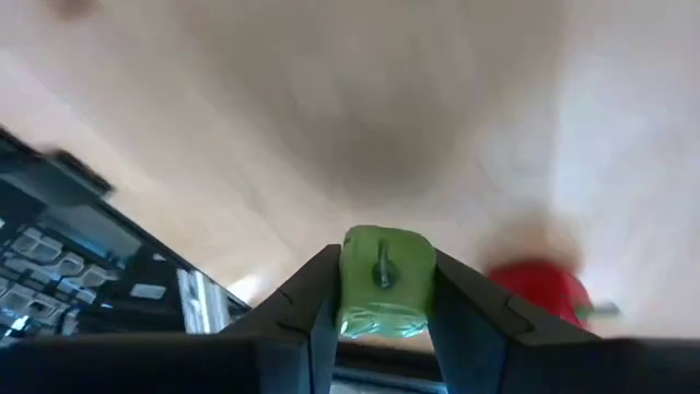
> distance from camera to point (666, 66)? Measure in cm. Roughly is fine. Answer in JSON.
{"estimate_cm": 7}
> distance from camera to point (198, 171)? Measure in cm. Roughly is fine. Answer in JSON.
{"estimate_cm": 13}
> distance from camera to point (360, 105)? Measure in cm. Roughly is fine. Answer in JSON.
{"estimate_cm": 9}
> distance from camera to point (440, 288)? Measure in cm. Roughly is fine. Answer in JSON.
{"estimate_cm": 9}
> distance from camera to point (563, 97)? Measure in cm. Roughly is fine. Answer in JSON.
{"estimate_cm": 8}
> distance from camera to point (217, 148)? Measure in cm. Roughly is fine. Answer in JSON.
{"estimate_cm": 12}
